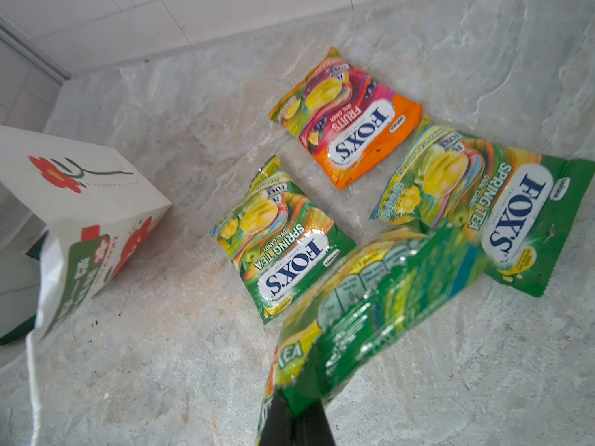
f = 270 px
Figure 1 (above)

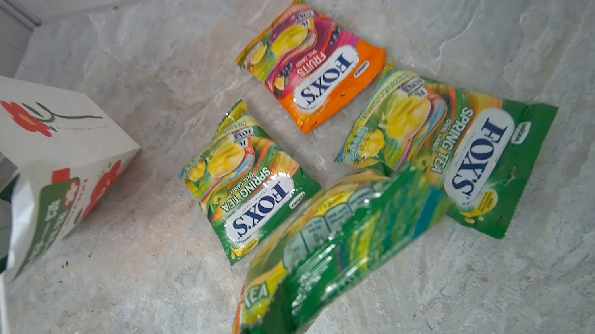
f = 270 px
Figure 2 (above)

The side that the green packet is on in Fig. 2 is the right.
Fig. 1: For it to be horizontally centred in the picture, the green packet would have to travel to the left.
